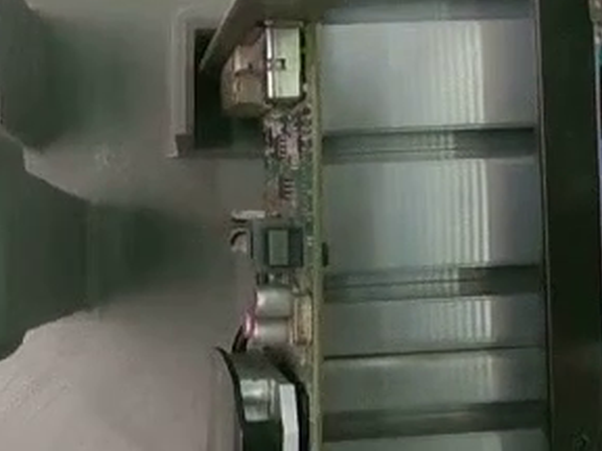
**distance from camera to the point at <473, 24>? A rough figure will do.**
10in

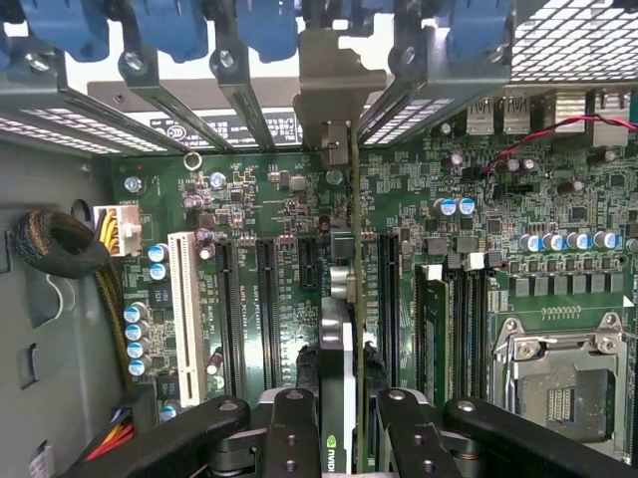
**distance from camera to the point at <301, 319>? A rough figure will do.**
8in

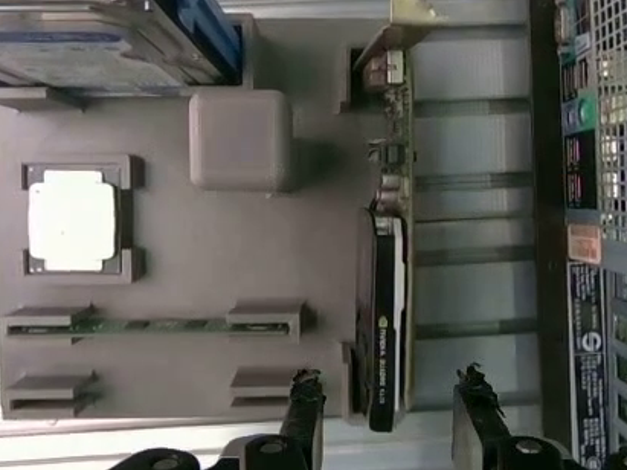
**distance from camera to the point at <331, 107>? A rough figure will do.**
12in

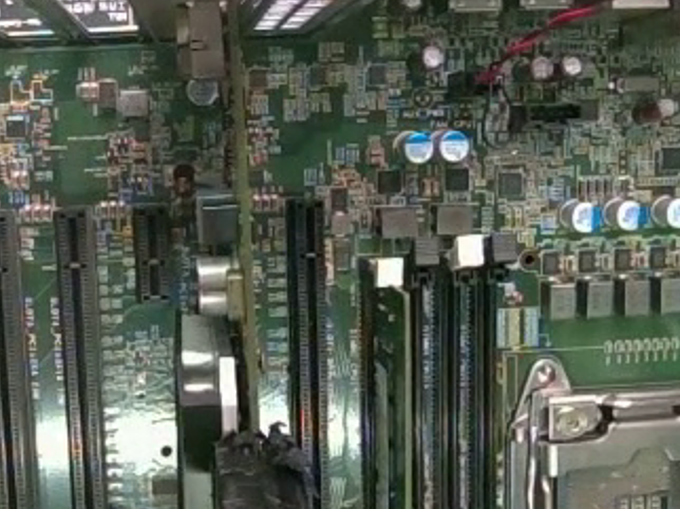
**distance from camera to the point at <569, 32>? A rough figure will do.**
9in

